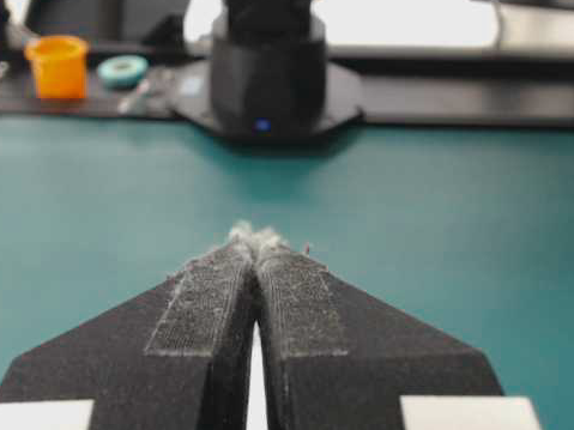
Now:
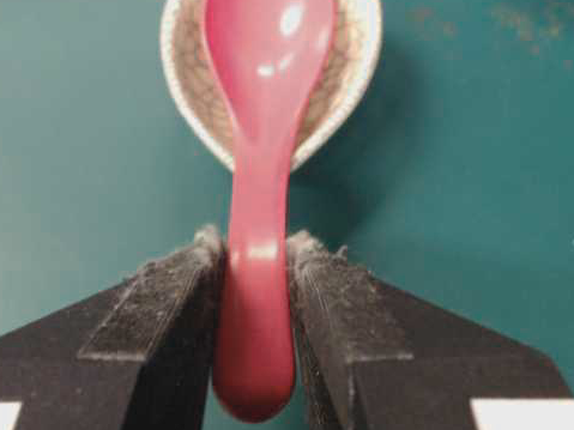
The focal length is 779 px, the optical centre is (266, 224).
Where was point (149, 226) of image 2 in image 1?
out of view
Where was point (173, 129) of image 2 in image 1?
out of view
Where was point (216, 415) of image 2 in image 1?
out of view
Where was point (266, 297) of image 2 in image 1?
out of view
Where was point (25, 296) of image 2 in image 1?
out of view
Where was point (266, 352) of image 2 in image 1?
out of view
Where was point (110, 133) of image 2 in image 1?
out of view
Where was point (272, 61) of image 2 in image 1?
out of view
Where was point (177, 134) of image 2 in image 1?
out of view
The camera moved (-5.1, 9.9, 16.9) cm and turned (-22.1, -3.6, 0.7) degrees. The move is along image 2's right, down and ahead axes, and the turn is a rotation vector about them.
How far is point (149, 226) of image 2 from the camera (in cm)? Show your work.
In image 1: out of view, so can't triangulate
Depth by eye ~ 22.3 cm
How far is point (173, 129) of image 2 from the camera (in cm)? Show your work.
In image 1: out of view, so can't triangulate
Depth by eye ~ 24.5 cm
